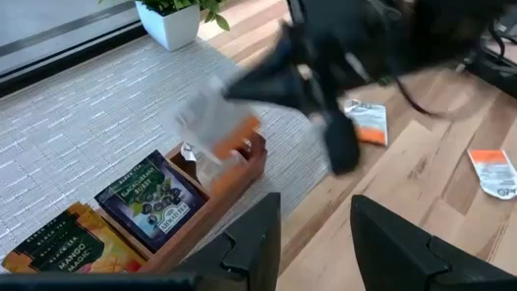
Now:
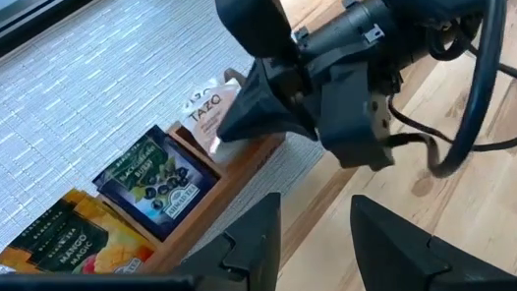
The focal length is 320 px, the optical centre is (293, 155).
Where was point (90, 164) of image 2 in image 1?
[83, 195]
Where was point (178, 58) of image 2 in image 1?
[176, 108]
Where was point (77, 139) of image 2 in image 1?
[73, 171]
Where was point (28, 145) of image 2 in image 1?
[24, 174]
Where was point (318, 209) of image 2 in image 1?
[291, 252]
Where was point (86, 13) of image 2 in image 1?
[98, 62]
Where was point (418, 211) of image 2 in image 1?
hidden
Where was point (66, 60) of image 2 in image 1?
[73, 100]
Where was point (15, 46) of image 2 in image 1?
[28, 84]
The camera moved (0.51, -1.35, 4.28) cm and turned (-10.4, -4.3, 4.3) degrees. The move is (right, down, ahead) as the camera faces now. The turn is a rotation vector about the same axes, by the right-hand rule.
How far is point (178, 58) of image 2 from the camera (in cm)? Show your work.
Same point in image 1: (176, 108)
Lens distortion: small
Corrected for the turn = (176, 108) rotated by (10.4, 4.3, -4.3) degrees = (193, 57)
Shift in x = 193 - 178 = 15 px
Pixels from centre = 193 - 293 = -100 px
Depth = (focal length × move right - pixels from centre × move ahead) / shift = (320 × 0.51 - (-100) × 4.28) / 15 = (163.2 - (-428)) / 15 = 591.2 / 15 = 39.4 cm
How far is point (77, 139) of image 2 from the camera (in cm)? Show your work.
Same point in image 1: (73, 171)
Lens distortion: small
Corrected for the turn = (73, 171) rotated by (10.4, 4.3, -4.3) degrees = (106, 128)
Shift in x = 106 - 77 = 29 px
Pixels from centre = 106 - 293 = -187 px
Depth = (focal length × move right - pixels from centre × move ahead) / shift = (320 × 0.51 - (-187) × 4.28) / 29 = (163.2 - (-800.36)) / 29 = 963.56 / 29 = 33.2 cm
